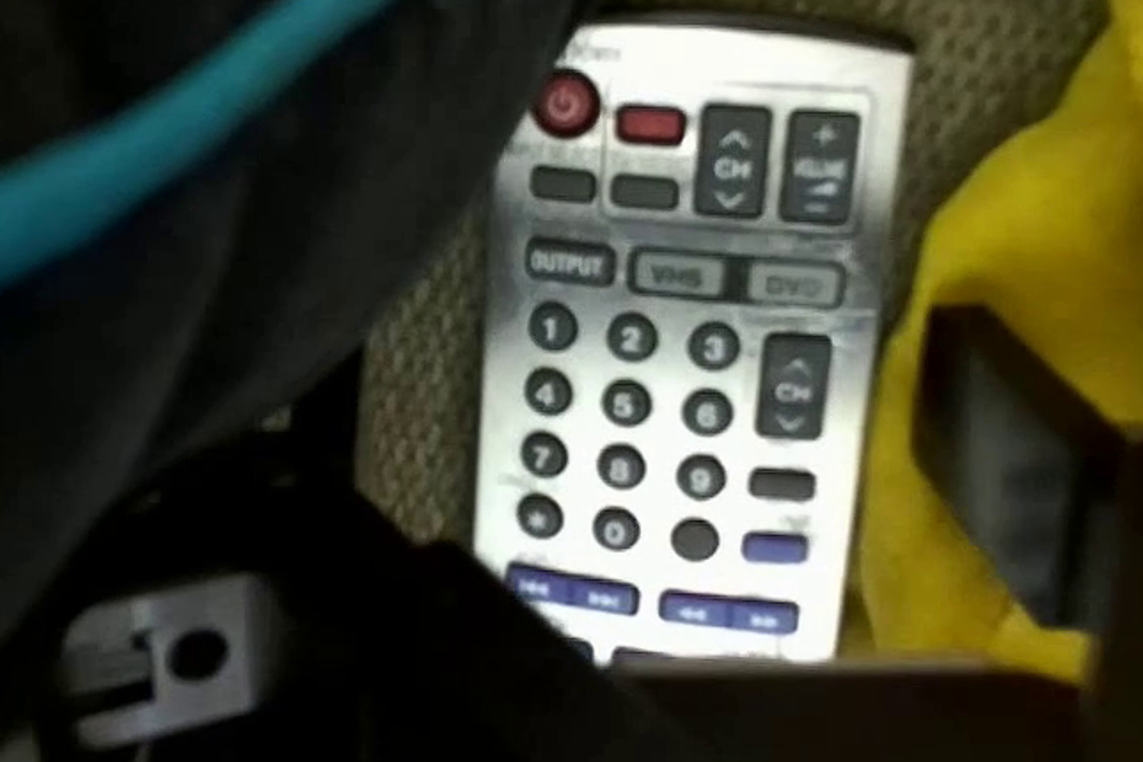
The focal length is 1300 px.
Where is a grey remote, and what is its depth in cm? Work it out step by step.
Pixel: (696, 174)
Endpoints: (486, 318), (874, 362)
Size in pixels = √((874 − 486)² + (362 − 318)²) = 390 px
Physical size ≈ 5.2 cm
Depth = focal length × physical size / size in pixels = 1300 × 5.2 / 390 = 17.3 cm
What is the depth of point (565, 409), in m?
0.182
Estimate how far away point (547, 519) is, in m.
0.187
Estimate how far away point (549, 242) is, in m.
0.178
